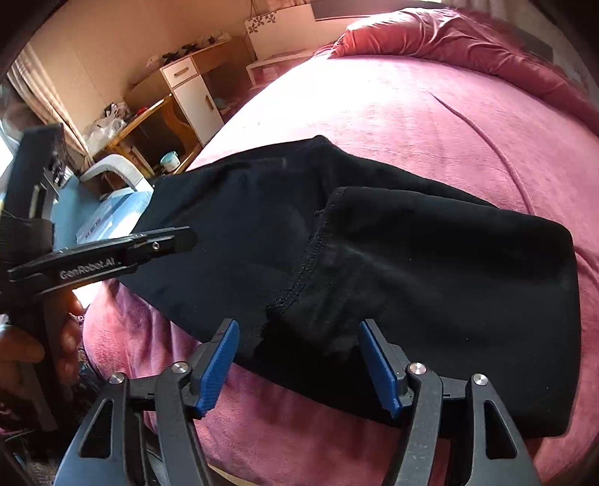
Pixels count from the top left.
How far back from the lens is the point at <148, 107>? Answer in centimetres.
About 93.0 centimetres from the camera.
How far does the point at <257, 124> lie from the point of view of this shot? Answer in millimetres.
It's 405 millimetres away.
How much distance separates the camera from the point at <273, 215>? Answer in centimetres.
The point at <273, 215> sits about 22.5 centimetres away.
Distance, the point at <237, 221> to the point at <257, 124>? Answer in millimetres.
approx 291 millimetres
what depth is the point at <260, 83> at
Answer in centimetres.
138.8 centimetres or so.
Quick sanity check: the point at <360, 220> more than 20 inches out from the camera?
no
